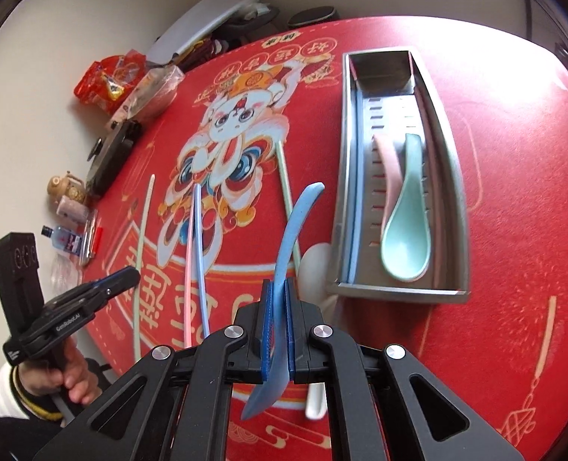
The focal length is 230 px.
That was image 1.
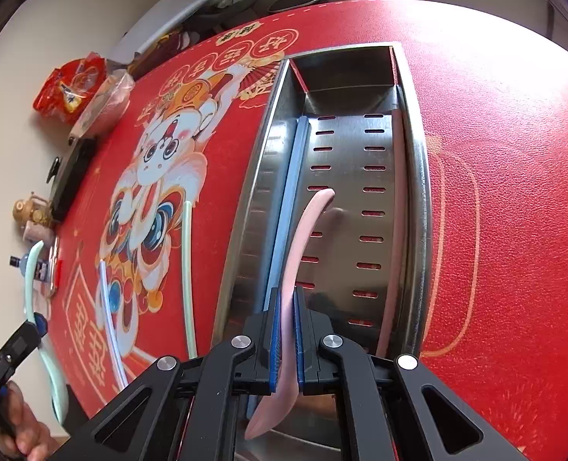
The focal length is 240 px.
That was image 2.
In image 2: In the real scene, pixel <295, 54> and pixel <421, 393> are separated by 22.4 cm, point to point.
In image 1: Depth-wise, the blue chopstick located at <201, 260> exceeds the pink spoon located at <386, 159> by 7.3 cm.
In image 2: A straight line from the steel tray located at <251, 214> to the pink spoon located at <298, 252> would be 3.2 cm long.
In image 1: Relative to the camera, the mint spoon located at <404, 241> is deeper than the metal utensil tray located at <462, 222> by 2.9 cm.
